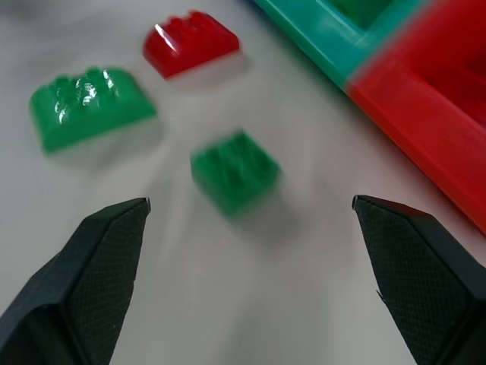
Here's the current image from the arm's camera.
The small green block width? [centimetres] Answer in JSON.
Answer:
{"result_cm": 3.5}
